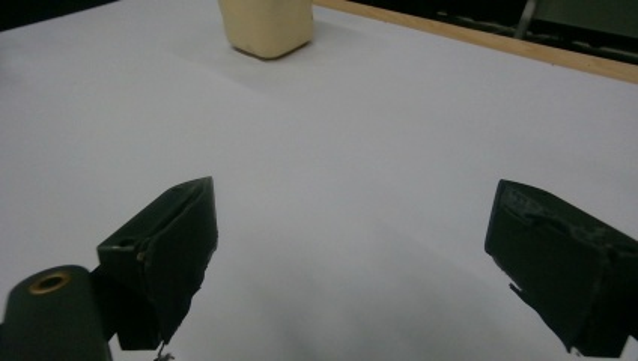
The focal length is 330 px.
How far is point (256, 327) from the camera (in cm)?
16.0
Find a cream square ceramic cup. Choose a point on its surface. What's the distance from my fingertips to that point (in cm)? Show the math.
Where the fingertips would meet: at (344, 199), depth ~ 11.2 cm
Cream square ceramic cup: at (267, 24), depth ~ 32.6 cm
Ahead = object depth - fingertip depth = 32.6 - 11.2 = 21.4 cm
Right of the fingertips ~ -6.0 cm
Down from the fingertips ~ -16.2 cm
Straight-line distance = sqrt(ahead**2 + right**2 + down**2) = sqrt(21.4**2 + (-6.0)**2 + (-16.2)**2) = 27.5 cm
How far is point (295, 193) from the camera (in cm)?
22.1
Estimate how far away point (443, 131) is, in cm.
26.2
